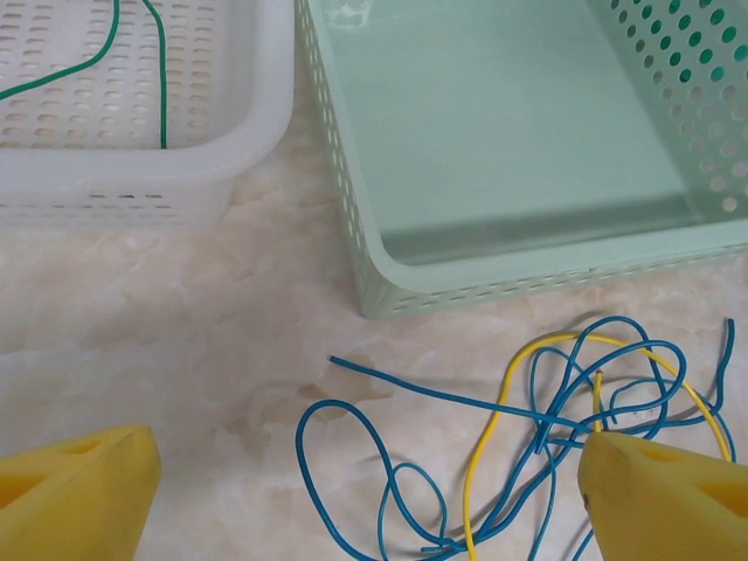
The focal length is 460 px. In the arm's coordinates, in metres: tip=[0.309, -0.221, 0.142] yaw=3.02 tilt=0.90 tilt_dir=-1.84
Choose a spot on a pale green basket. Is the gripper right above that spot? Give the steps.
Pale green basket: at (526, 146)
Where the gripper would land: (317, 474)
Offset right in the picture ≈ 0.125 m
Offset up in the picture ≈ 0.200 m
Picture right, in the arm's axes = (cos(yaw), sin(yaw)) = (cos(3.02), sin(3.02)) = (-0.993, 0.121)
Picture up, in the arm's axes = (-sin(yaw), cos(yaw)) = (-0.121, -0.993)
Move = offset right · picture right + offset up · picture up = 0.125 · (-0.993, 0.121) + 0.200 · (-0.121, -0.993) = (-0.148, -0.183) m
Goal = tip + move = (0.309, -0.221) + (-0.148, -0.183) = (0.161, -0.404) m
Length of the move = √((-0.148)² + (-0.183)²) = 0.235 m
Lined up (within 0.02 m)? 0.235 ≥ 0.02, so no
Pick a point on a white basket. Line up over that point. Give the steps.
White basket: at (84, 164)
Where the gripper would land: (317, 474)
Offset right in the picture ≈ -0.081 m
Offset up in the picture ≈ 0.079 m
Picture right, in the arm's axes = (cos(yaw), sin(yaw)) = (cos(3.02), sin(3.02)) = (-0.993, 0.121)
Picture up, in the arm's axes = (-sin(yaw), cos(yaw)) = (-0.121, -0.993)
Move = offset right · picture right + offset up · picture up = -0.081 · (-0.993, 0.121) + 0.079 · (-0.121, -0.993) = (0.071, -0.088) m
Goal = tip + move = (0.309, -0.221) + (0.071, -0.088) = (0.380, -0.309) m
Length of the move = √(0.071² + (-0.088)²) = 0.113 m
Lined up to begin with (within 0.02 m)? 0.113 ≥ 0.02, so no
